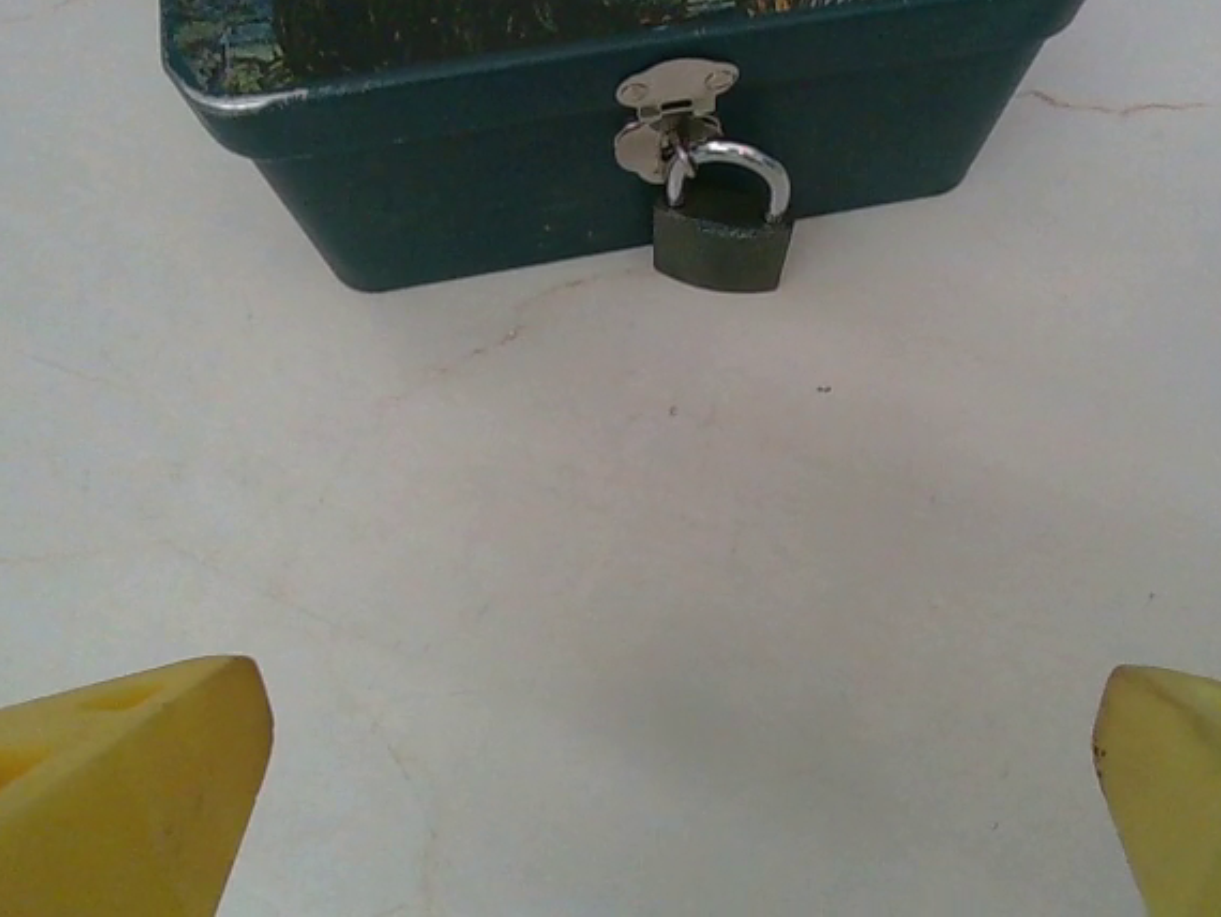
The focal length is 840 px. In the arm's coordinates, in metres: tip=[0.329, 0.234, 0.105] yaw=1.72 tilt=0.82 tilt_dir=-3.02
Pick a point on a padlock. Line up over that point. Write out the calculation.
Padlock: pixel (725, 236)
Spot straight below the gripper: (667, 709)
Error right in the image ≈ 0.011 m
Error up in the image ≈ 0.100 m
Image right, in the arm's axes = (cos(yaw), sin(yaw)) = (cos(1.72), sin(1.72)) = (-0.149, 0.989)
Image up, in the arm's axes = (-sin(yaw), cos(yaw)) = (-0.989, -0.149)
Move = error right × image right + error up × image up = 0.011 × (-0.149, 0.989) + 0.100 × (-0.989, -0.149) = (-0.101, -0.004) m
New position = tip + move = (0.329, 0.234) + (-0.101, -0.004) = (0.228, 0.230) m
Distance to move = √((-0.101)² + (-0.004)²) = 0.101 m
Already lined up (within 0.02 m)? 0.101 ≥ 0.02, so no
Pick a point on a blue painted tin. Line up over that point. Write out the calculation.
Blue painted tin: pixel (530, 146)
Spot straight below the gripper: (667, 709)
Error right in the image ≈ -0.030 m
Error up in the image ≈ 0.105 m
Image right, in the arm's axes = (cos(yaw), sin(yaw)) = (cos(1.72), sin(1.72)) = (-0.149, 0.989)
Image up, in the arm's axes = (-sin(yaw), cos(yaw)) = (-0.989, -0.149)
Move = error right × image right + error up × image up = -0.030 × (-0.149, 0.989) + 0.105 × (-0.989, -0.149) = (-0.099, -0.045) m
New position = tip + move = (0.329, 0.234) + (-0.099, -0.045) = (0.230, 0.189) m
Distance to move = √((-0.099)² + (-0.045)²) = 0.109 m
Already lined up (within 0.02 m)? 0.109 ≥ 0.02, so no
